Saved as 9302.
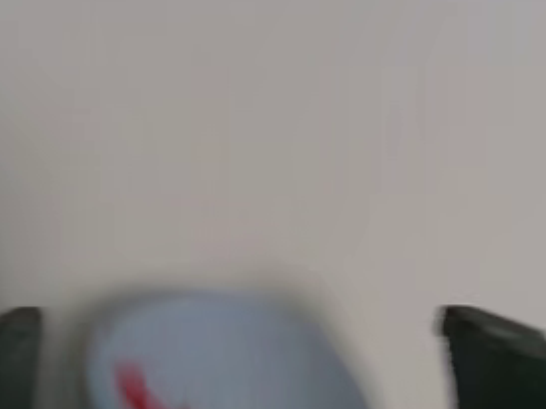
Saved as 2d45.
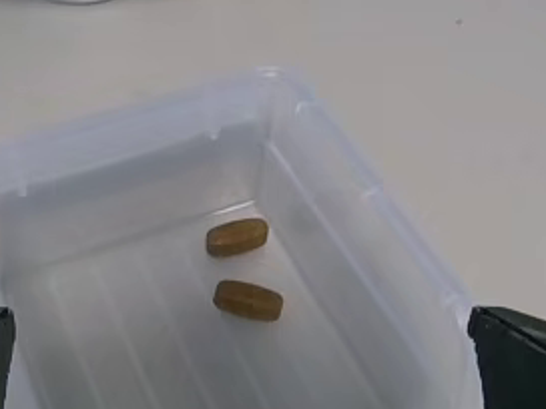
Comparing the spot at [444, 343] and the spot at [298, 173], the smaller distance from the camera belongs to the spot at [444, 343].
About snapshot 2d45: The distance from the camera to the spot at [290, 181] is 10 in.
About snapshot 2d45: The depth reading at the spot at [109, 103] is 11 in.
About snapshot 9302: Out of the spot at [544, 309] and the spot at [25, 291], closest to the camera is the spot at [25, 291].
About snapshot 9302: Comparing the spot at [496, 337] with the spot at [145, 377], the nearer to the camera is the spot at [496, 337].
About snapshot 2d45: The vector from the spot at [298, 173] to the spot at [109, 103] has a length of 3 in.
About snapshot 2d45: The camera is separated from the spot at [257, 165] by 10 in.
